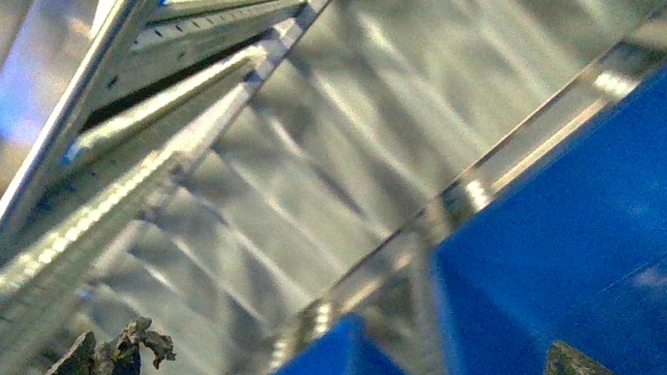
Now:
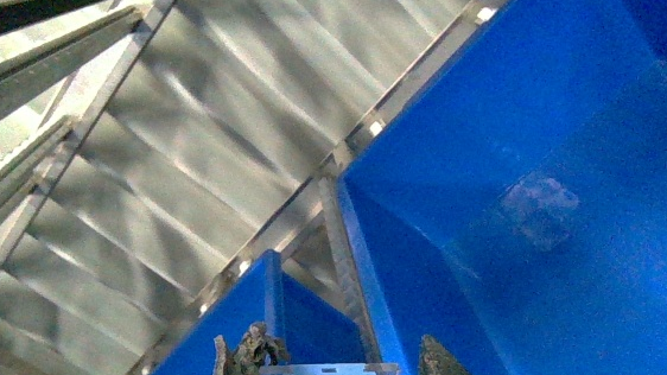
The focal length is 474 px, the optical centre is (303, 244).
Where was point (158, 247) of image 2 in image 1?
[244, 278]
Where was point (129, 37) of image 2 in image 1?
[241, 85]
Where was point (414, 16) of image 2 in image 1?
[526, 76]
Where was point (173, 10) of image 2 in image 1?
[284, 61]
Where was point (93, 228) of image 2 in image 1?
[186, 254]
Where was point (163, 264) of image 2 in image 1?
[246, 294]
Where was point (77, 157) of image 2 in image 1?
[181, 188]
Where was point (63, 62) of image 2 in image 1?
[181, 117]
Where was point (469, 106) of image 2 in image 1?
[580, 194]
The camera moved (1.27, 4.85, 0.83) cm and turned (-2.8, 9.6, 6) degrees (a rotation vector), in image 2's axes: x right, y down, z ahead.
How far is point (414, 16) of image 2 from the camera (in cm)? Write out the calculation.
Match in image 1: (526, 76)
Lens distortion: small
Without the rotation = (526, 76) rotated by (2.8, -9.6, -6) degrees = (420, 43)
Shift in y = 43 - 16 = 27 px
Pixels from centre = 43 - 244 = -201 px
Depth = (focal length · move down - pixels from centre · move ahead) / shift = (474 · 4.85 - (-201) · 0.83) / 27 = (2298.9 - (-166.83)) / 27 = 2465.73 / 27 = 91.3 cm
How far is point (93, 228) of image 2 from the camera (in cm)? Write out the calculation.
Match in image 1: (186, 254)
Lens distortion: small
Without the rotation = (186, 254) rotated by (2.8, -9.6, -6) degrees = (98, 248)
Shift in y = 248 - 228 = 20 px
Pixels from centre = 248 - 244 = 4 px
Depth = (focal length · move down - pixels from centre · move ahead) / shift = (474 · 4.85 - 4 · 0.83) / 20 = (2298.9 - 3.32) / 20 = 2295.58 / 20 = 114.8 cm
